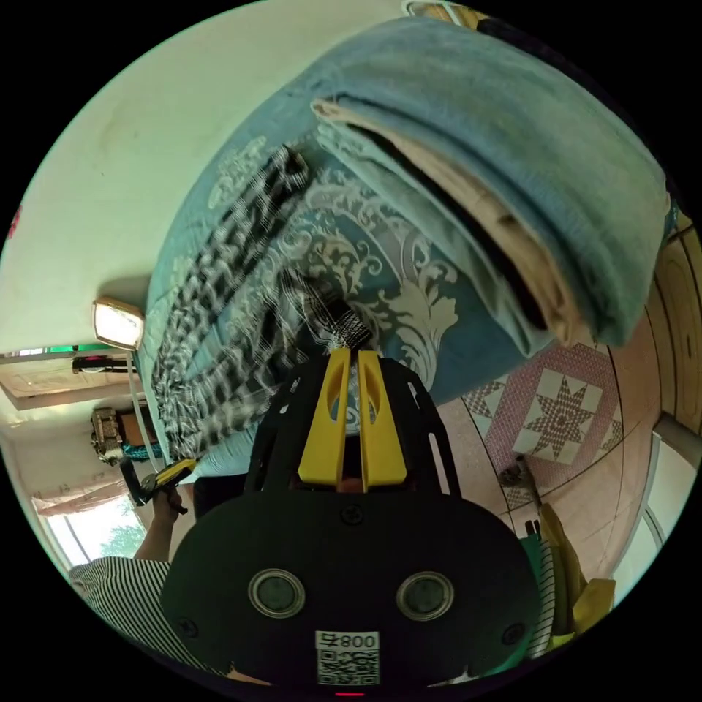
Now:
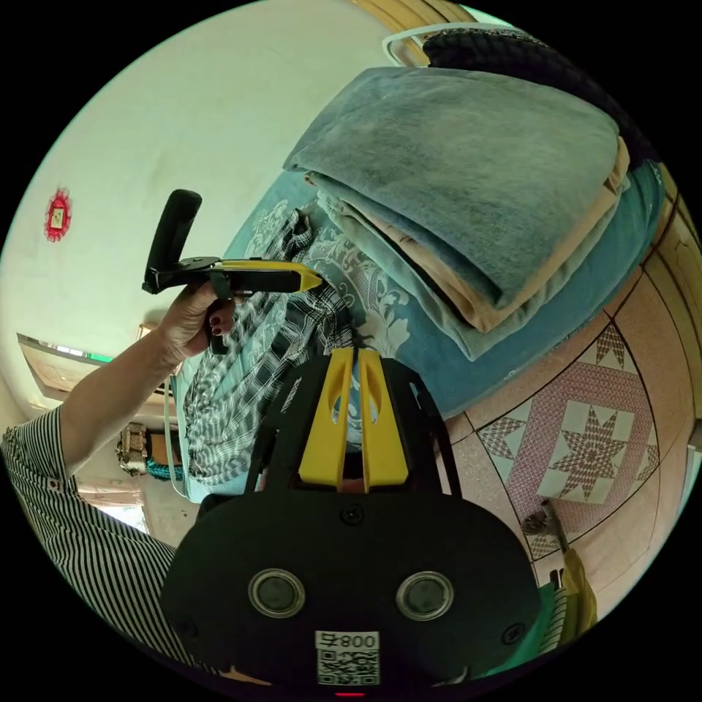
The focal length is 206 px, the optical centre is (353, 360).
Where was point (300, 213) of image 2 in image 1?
[289, 149]
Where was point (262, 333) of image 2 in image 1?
[243, 299]
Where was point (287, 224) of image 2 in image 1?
[270, 163]
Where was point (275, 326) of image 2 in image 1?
[261, 290]
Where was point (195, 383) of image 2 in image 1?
[161, 358]
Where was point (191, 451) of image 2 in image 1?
[168, 433]
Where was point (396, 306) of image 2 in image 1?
[442, 281]
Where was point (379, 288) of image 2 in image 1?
[417, 256]
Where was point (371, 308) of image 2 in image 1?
[408, 279]
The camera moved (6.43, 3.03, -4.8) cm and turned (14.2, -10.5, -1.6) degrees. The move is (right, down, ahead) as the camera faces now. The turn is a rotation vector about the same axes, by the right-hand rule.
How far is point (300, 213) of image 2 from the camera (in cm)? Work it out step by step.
In image 1: (289, 149)
Lens distortion: too large to triangulate
Estimated depth ≈ 35.9 cm
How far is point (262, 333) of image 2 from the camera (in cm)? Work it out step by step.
In image 1: (243, 299)
Lens distortion: too large to triangulate
Estimated depth ≈ 38.5 cm
